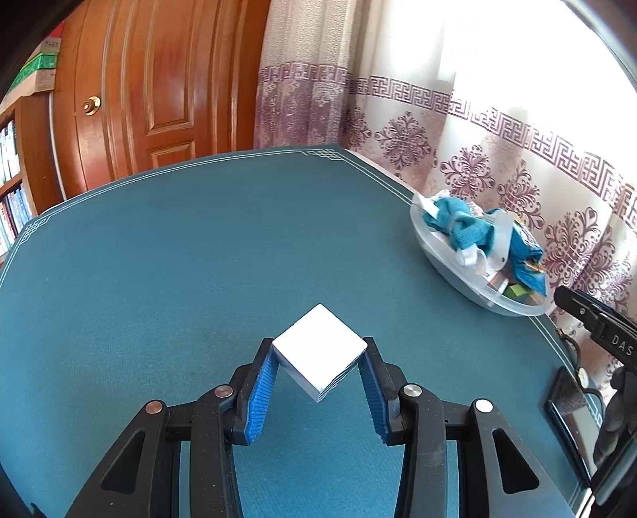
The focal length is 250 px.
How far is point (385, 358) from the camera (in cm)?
17.2
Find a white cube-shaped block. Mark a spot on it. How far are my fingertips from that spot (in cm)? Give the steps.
Where the fingertips would meet: at (319, 344), depth ≈ 13.1 cm
White cube-shaped block: at (319, 349), depth ≈ 10.0 cm
Ahead = object depth − fingertip depth = 10.0 − 13.1 = -3.1 cm
Right of the fingertips ≈ 0.0 cm
Down from the fingertips ≈ -0.6 cm
Distance = √(ahead² + right² + down²) = √((-3.1)² + 0.0² + (-0.6)²) = 3.2 cm
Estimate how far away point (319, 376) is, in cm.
9.2
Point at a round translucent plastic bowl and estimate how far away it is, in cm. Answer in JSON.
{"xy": [438, 252], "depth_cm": 21.7}
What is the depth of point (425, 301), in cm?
21.9
